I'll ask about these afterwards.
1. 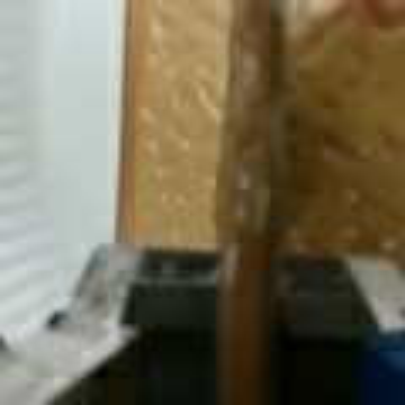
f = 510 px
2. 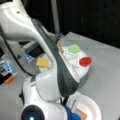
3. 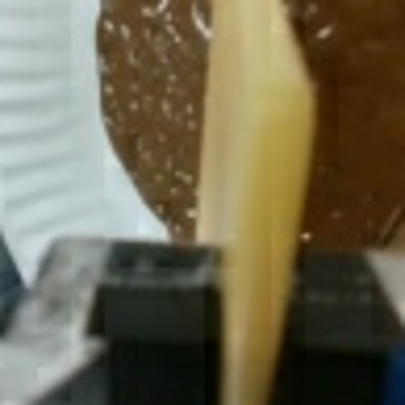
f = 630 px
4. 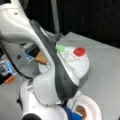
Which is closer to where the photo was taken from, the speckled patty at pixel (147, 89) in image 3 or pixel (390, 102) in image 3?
Pixel (390, 102) in image 3.
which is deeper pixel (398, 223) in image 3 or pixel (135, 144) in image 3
Pixel (135, 144) in image 3.
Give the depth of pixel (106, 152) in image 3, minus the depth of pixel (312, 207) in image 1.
72 millimeters.
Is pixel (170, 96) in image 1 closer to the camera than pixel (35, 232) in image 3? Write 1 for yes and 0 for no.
1
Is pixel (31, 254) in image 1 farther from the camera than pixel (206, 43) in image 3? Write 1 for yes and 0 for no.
1
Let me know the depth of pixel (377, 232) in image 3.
103 millimeters.
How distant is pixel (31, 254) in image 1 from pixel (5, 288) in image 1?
15 millimeters.
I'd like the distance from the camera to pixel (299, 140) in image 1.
95 millimeters.
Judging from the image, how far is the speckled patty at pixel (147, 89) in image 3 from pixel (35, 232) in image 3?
70 millimeters.
